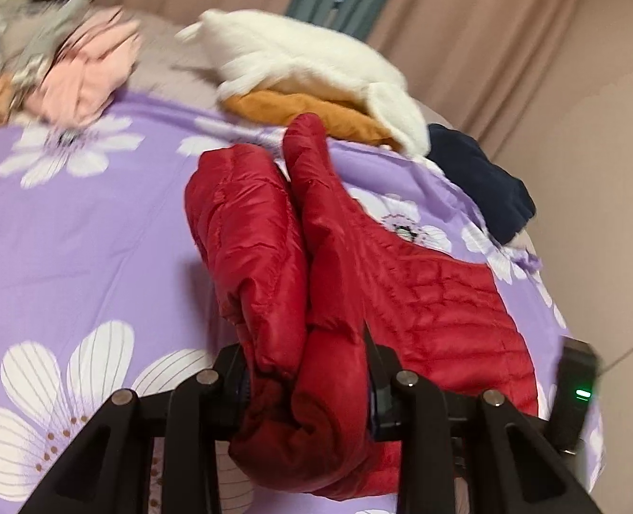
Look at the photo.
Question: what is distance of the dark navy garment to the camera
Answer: The z-distance from the camera to the dark navy garment is 579 millimeters.

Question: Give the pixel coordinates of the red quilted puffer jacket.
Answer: <430, 299>

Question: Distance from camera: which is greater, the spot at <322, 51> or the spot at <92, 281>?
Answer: Of the spot at <322, 51> and the spot at <92, 281>, the one with the larger depth is the spot at <322, 51>.

